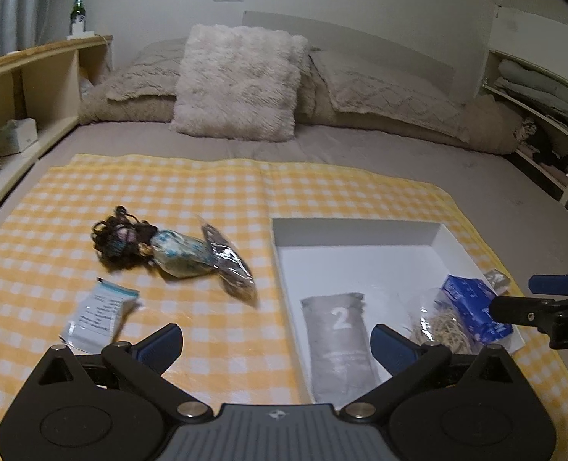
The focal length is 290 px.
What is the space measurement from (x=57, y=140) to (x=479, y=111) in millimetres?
1817

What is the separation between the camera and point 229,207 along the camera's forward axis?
495mm

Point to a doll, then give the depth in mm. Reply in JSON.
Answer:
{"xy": [181, 254], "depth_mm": 334}

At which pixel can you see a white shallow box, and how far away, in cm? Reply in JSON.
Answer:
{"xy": [357, 230], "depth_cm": 43.6}

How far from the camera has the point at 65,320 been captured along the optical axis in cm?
24.5

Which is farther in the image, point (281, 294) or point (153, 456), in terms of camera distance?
point (281, 294)

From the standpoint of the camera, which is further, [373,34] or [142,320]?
[373,34]

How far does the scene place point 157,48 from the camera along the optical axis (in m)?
0.798

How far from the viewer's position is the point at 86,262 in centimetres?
32.4

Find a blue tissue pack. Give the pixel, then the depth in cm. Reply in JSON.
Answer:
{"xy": [476, 310], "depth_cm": 28.5}

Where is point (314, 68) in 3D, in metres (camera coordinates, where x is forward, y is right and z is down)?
(0.991, 0.123, -0.642)

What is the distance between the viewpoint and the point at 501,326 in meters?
0.257

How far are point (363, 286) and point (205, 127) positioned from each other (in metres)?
0.597

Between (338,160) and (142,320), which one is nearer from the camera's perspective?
(142,320)

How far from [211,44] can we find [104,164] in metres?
0.449

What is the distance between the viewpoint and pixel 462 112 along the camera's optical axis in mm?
1094

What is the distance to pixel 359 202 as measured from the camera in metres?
0.566

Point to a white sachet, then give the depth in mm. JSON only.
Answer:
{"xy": [97, 317], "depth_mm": 253}

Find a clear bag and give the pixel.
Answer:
(231, 264)

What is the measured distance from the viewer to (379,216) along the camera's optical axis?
54.0cm

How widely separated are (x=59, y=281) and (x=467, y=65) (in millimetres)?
1943

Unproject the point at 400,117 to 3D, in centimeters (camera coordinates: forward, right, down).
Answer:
(96.6, 44.3, -44.2)
